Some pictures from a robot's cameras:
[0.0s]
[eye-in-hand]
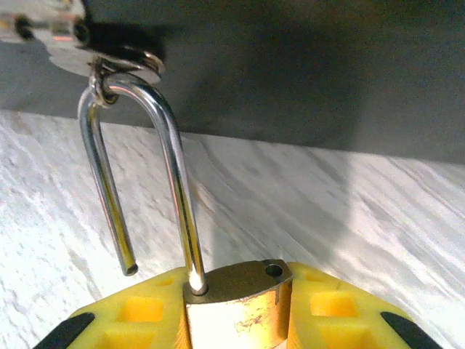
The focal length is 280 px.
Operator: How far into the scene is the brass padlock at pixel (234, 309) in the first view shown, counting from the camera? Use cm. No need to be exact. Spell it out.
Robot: Seven centimetres.
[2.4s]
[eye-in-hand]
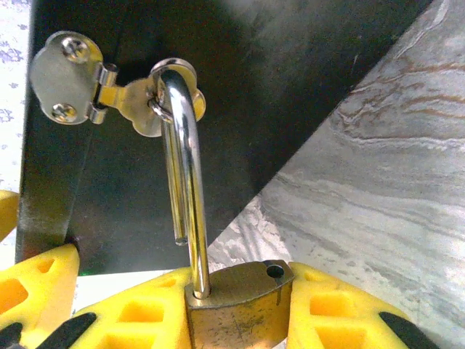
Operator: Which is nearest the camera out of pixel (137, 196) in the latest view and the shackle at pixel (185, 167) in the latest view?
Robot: The shackle at pixel (185, 167) in the latest view.
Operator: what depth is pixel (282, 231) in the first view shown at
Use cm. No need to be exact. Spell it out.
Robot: Ten centimetres.
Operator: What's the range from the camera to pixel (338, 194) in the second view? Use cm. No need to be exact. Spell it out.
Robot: Nine centimetres.
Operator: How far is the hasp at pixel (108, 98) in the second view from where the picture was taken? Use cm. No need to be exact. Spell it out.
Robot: Six centimetres.
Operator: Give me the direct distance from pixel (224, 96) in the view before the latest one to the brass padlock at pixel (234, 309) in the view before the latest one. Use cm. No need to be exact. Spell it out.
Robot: Five centimetres.
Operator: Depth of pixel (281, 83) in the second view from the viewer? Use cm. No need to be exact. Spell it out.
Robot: Eight centimetres.
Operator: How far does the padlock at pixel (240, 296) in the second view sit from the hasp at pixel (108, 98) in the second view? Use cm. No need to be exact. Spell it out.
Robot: Six centimetres.
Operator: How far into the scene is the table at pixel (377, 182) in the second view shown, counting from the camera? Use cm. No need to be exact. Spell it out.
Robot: Eight centimetres.
